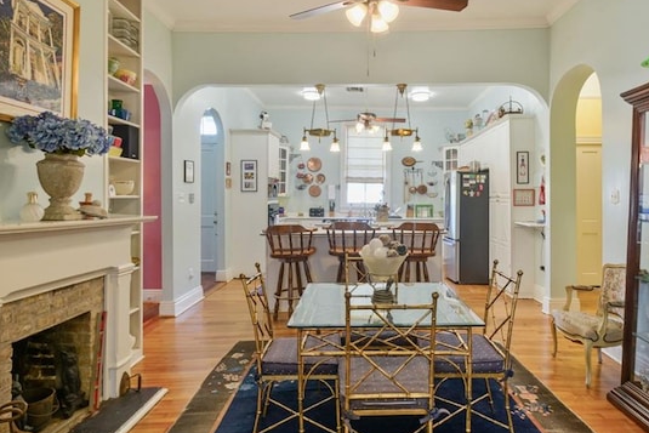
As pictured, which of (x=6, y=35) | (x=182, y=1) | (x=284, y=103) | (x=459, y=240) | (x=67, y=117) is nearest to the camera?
(x=6, y=35)

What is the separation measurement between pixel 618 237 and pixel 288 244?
3.16m

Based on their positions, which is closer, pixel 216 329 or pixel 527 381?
pixel 527 381

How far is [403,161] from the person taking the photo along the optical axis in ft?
27.3

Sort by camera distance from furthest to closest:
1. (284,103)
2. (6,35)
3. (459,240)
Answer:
(284,103)
(459,240)
(6,35)

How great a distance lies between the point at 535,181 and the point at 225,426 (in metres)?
4.64

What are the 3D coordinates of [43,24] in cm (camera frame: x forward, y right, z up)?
(236, -155, 107)

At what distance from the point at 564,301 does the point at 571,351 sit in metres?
1.11

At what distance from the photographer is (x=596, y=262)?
562cm

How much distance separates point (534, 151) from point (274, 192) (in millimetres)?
4136

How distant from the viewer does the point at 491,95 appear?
22.2 feet

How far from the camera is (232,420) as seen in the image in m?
2.57

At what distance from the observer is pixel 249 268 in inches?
262

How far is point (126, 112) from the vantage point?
11.2ft

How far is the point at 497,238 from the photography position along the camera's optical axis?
5.72 m

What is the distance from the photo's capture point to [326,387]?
9.51ft

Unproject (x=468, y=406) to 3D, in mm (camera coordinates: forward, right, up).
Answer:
(2051, 722, -948)

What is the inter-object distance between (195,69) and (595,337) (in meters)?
4.53

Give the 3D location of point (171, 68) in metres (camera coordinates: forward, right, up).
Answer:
(4.61, -1.67, 1.63)

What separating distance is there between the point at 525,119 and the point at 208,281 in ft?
16.7

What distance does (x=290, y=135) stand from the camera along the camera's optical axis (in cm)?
845

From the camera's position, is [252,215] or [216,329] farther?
[252,215]

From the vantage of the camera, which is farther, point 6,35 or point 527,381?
point 527,381
